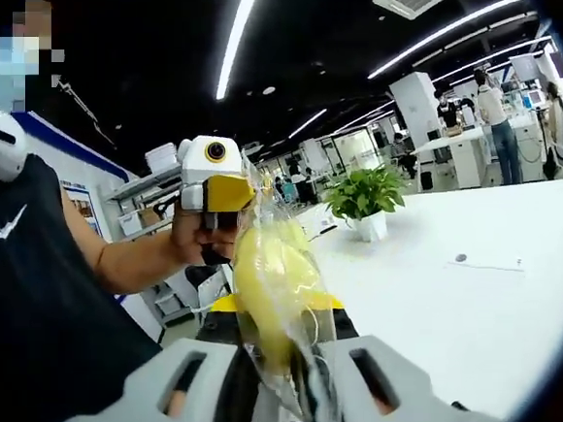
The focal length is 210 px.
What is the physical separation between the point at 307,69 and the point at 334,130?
306.2 centimetres

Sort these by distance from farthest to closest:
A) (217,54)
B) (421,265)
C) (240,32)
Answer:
(217,54) → (240,32) → (421,265)

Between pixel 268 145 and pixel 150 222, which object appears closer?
pixel 150 222

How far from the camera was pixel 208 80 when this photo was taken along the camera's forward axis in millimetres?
2190

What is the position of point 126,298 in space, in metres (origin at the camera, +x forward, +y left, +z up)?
(1.607, 1.677, -0.989)

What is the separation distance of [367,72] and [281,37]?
98.48 inches

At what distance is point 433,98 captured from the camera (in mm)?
3616

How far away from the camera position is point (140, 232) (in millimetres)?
1958

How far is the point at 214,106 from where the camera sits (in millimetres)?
2976

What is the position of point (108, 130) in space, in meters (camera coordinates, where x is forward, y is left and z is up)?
(1.975, 2.502, 1.124)

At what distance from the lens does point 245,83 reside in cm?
269.6

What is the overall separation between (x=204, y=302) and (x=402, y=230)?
4.281ft

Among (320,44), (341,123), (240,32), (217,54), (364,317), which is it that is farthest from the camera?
(341,123)

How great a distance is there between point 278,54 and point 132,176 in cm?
345.0

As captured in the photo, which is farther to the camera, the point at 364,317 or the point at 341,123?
the point at 341,123

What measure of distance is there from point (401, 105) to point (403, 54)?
2.113m

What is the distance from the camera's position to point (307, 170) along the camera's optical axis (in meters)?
5.802

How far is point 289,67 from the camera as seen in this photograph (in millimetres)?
2599

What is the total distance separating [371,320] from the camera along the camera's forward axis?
17.24 inches

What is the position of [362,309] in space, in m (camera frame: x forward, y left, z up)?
(0.493, -0.227, -0.279)

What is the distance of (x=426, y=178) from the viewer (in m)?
3.114

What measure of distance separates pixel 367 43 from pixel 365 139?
315.4 centimetres

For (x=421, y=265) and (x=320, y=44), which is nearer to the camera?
(x=421, y=265)
